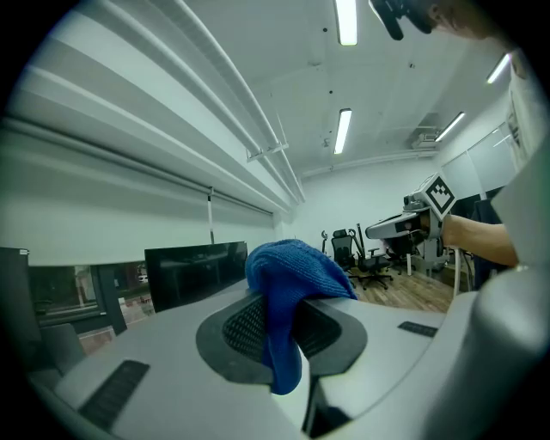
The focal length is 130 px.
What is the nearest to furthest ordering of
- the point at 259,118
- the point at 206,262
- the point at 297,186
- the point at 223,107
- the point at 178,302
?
1. the point at 178,302
2. the point at 206,262
3. the point at 223,107
4. the point at 259,118
5. the point at 297,186

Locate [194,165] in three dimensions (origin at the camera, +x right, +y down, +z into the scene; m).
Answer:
(-0.609, -0.416, 0.826)

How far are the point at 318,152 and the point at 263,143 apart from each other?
1.789 m

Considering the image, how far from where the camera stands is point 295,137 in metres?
2.619

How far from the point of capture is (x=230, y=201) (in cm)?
155.8

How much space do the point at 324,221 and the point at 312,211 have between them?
0.426 m

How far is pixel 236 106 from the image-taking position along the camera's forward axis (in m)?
1.542

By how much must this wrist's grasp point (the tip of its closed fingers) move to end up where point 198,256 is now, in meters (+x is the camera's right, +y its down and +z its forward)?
(-0.357, 0.102, 0.405)

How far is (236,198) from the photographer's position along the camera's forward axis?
65.34 inches

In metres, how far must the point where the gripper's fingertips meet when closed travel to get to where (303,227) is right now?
3.562

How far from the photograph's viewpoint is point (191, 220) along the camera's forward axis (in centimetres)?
96.8

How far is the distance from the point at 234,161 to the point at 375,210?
11.555 ft

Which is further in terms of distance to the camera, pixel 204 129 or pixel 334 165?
pixel 334 165

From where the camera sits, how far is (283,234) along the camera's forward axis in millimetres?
2803

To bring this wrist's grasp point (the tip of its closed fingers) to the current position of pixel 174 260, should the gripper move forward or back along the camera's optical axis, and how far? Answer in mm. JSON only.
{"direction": "forward", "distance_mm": 294}

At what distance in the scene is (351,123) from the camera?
224.1 cm

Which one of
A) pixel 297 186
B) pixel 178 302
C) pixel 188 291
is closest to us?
pixel 178 302

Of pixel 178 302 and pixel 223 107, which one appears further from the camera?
pixel 223 107

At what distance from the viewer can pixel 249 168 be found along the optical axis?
1.492m

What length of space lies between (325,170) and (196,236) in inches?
138.48

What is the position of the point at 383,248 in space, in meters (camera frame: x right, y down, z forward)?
(2.670, 0.685, 2.687)

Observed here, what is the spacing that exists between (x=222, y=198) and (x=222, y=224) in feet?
1.016

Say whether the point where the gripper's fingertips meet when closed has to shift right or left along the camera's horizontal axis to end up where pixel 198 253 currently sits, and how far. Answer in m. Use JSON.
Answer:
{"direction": "left", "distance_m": 0.360}

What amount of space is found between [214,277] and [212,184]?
92.2cm

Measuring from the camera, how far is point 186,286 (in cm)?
42.7

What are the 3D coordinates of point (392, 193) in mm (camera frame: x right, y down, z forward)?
(3171, -764, 2850)

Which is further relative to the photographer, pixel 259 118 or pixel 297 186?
pixel 297 186
